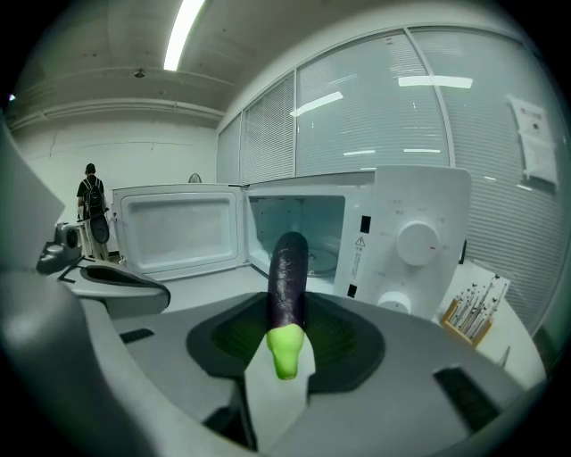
What's the depth to point [280, 195]? Give it in millimetres. Don't use digits. Answer: two hundred seventy-four millimetres
Depth reading at the eggplant? Give it in millimetres. Don't use digits. Answer: one hundred twenty-six millimetres
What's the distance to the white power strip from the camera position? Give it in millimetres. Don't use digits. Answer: not found
